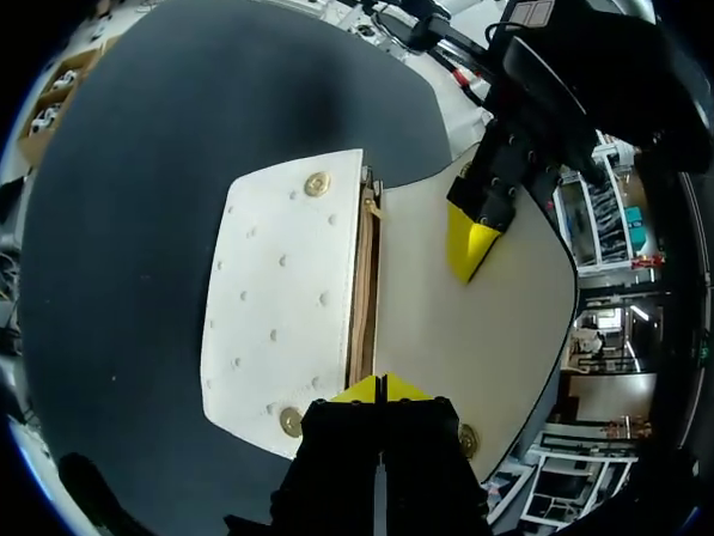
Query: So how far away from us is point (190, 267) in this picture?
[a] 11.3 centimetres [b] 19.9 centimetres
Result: b
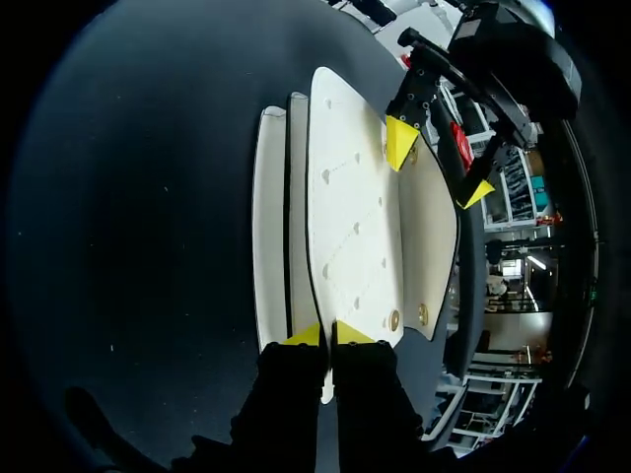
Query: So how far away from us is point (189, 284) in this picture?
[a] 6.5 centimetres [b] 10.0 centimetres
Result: b
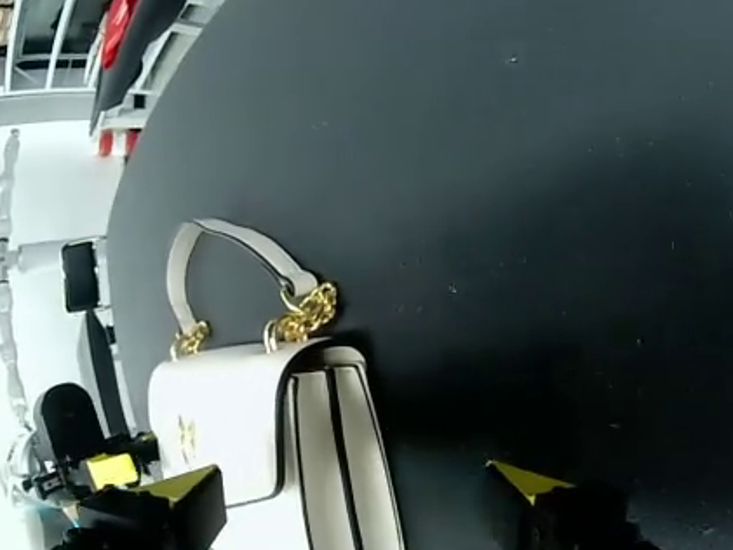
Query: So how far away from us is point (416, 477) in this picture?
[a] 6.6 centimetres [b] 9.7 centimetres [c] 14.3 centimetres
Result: c
